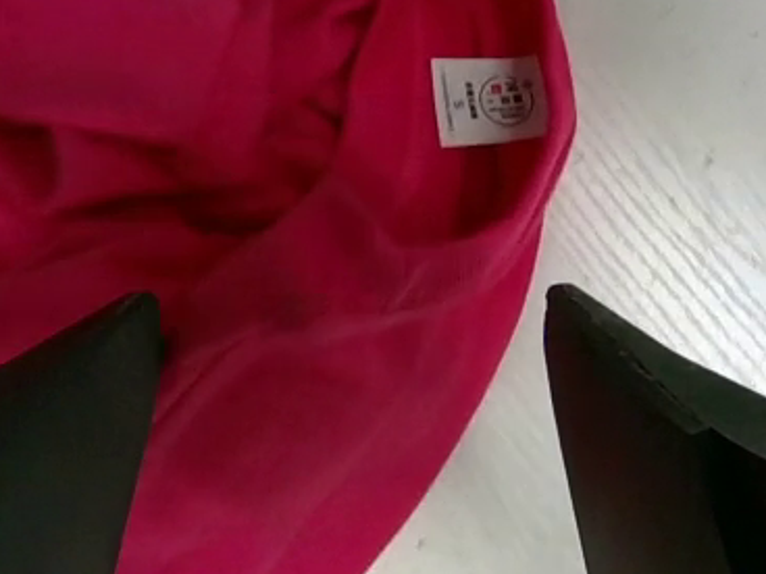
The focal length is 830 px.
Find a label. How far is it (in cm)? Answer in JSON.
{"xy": [490, 100], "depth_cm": 22.0}
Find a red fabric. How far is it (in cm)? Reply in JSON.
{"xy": [134, 67], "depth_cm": 19.4}
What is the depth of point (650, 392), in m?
0.093
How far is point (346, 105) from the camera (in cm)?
21.4
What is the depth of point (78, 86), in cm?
19.2
